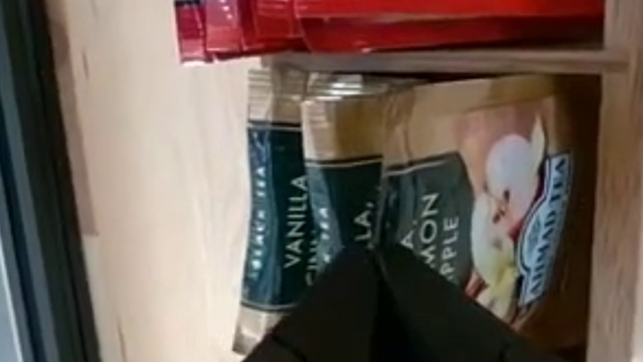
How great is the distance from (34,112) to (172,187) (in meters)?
0.055

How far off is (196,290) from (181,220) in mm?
25

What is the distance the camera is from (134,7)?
0.224 metres

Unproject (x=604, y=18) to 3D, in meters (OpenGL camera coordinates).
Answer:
(0.051, 0.029, -0.128)

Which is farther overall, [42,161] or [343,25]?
[42,161]

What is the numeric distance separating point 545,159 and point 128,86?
14.2 cm

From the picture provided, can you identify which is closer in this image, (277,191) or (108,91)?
(277,191)

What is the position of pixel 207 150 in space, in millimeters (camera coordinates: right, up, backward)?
(-36, 10, -225)

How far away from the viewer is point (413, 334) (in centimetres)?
7.8

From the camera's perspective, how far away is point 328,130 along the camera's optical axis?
133 millimetres

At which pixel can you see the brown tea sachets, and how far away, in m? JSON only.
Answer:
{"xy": [486, 202], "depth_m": 0.144}

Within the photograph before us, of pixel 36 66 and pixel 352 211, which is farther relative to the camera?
pixel 36 66

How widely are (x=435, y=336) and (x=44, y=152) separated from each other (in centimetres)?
20.3

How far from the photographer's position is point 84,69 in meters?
0.239

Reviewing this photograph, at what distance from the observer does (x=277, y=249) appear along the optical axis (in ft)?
0.483

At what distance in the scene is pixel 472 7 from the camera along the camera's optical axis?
0.442 ft

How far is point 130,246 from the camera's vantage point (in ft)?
0.819

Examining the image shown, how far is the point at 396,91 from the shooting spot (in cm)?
13.4
